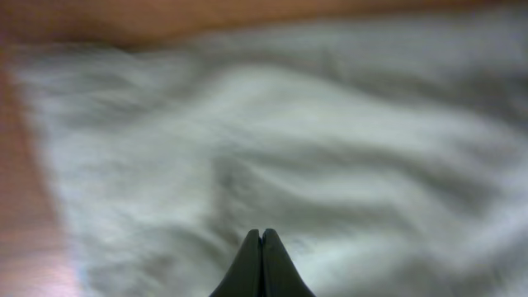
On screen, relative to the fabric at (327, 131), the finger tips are lower.
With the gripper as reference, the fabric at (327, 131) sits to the right.
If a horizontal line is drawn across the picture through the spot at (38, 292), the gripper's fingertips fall above it.
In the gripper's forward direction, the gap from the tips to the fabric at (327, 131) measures 13cm.
